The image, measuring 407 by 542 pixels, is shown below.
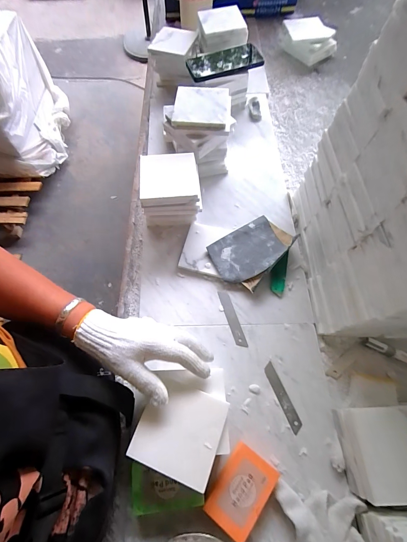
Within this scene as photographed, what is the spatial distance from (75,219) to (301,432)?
1.536m

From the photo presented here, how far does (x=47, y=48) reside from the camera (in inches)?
76.92

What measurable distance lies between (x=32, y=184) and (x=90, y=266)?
0.562m

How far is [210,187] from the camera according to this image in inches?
24.35

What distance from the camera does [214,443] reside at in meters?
0.344

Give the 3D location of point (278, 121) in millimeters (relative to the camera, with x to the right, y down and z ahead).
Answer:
(188, -381, 722)

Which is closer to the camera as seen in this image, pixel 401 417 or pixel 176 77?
pixel 401 417

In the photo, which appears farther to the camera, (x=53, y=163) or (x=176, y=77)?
(x=53, y=163)

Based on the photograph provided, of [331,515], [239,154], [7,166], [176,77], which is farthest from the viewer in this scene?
[7,166]

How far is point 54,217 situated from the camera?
154.4 cm

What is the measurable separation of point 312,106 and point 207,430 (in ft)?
2.631

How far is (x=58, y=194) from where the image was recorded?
5.175ft

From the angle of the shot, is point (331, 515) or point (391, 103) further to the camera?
point (331, 515)

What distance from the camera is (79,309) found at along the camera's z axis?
13.58 inches

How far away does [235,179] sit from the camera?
0.633 metres

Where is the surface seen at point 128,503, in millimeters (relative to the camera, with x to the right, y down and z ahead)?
(-108, 331, 392)

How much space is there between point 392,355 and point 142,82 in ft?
7.367

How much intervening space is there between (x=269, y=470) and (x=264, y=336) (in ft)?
0.613

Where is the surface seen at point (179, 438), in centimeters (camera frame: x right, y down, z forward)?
(-3.1, 20.6, 34.3)

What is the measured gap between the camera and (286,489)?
386mm

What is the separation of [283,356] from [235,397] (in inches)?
4.06

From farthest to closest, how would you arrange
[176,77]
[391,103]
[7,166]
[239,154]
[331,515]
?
[7,166], [176,77], [239,154], [331,515], [391,103]

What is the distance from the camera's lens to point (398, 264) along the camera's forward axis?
331 mm
